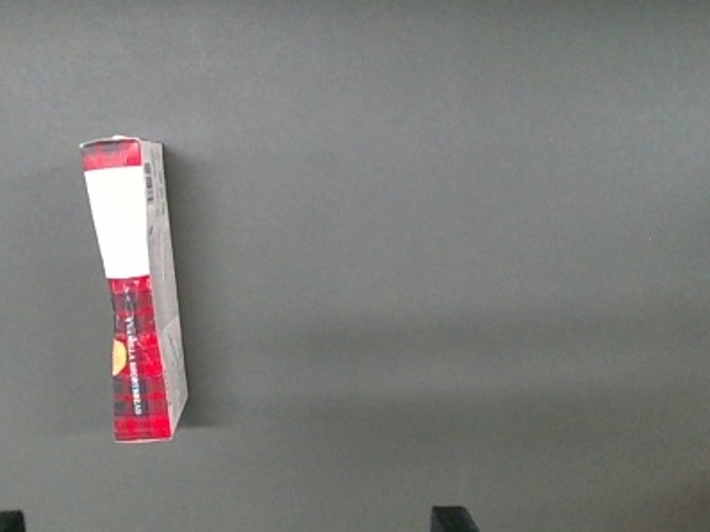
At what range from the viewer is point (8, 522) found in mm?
124

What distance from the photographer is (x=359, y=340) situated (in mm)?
546

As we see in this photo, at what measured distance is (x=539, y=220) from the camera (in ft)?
1.79

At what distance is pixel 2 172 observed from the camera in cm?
49.1

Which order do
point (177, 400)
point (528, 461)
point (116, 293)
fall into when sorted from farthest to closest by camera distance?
point (528, 461) > point (177, 400) > point (116, 293)

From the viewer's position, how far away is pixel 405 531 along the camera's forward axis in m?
0.59

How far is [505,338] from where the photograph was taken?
0.56 meters

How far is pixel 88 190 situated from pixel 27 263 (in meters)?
0.08

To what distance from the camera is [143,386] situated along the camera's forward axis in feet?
1.59

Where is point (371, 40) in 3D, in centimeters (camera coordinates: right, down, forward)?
(1.1, -16.2, 50.8)

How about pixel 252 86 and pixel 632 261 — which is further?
pixel 632 261

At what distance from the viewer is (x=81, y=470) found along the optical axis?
0.54 m

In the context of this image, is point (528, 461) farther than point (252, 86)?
Yes

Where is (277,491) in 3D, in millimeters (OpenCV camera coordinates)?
(-64, 187, 561)

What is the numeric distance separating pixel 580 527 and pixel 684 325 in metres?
0.19

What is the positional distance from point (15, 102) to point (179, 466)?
30.9 centimetres

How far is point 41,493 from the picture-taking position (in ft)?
1.78

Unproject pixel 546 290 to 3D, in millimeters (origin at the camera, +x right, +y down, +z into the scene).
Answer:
(147, 19, 556)

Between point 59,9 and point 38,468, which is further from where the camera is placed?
point 38,468

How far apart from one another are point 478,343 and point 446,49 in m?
0.22

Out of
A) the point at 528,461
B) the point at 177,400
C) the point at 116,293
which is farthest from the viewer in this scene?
the point at 528,461

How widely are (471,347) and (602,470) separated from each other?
15.5 centimetres

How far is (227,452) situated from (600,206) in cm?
34.8
